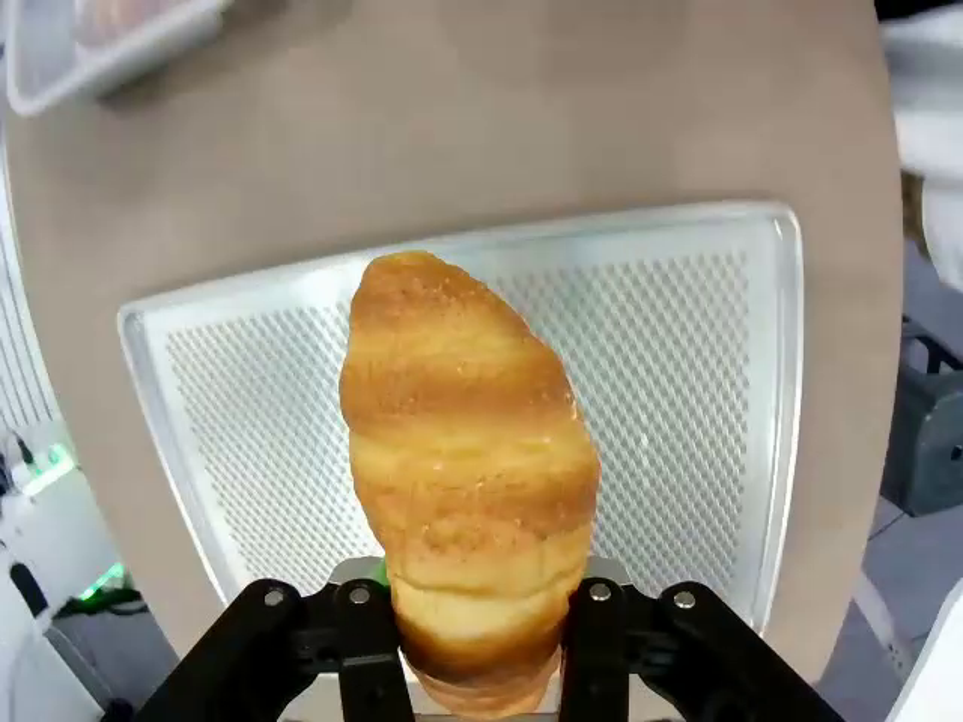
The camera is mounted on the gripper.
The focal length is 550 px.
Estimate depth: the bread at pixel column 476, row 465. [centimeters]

I'd estimate 9.4 cm.

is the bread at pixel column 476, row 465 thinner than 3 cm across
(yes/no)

no

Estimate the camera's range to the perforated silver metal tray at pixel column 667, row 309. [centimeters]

Estimated at 27.7 cm.

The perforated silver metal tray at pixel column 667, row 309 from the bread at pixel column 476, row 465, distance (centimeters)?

21.4 cm or so.

